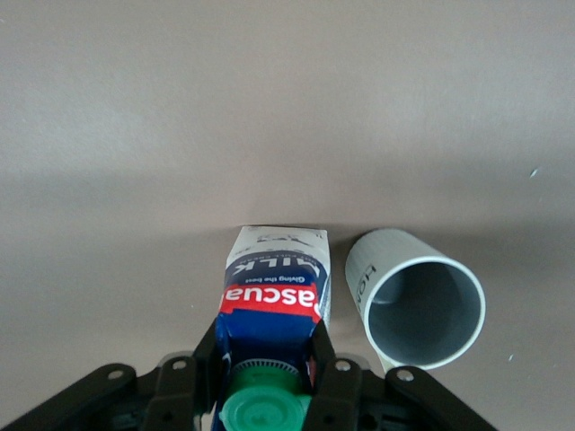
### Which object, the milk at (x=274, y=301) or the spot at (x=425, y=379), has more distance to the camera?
the milk at (x=274, y=301)

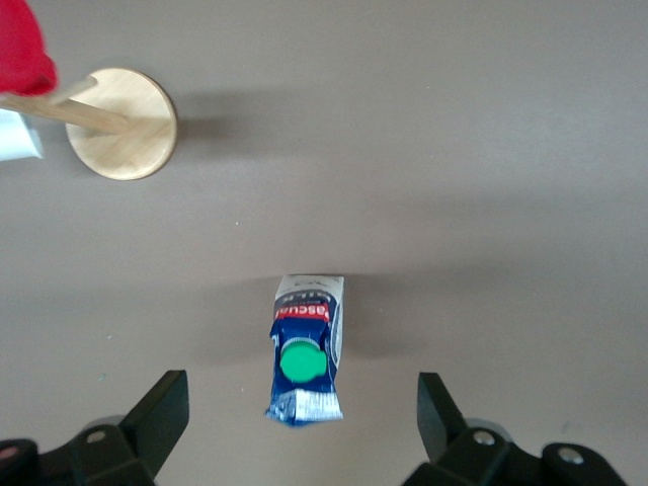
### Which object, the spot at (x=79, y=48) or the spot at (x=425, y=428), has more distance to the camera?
the spot at (x=79, y=48)

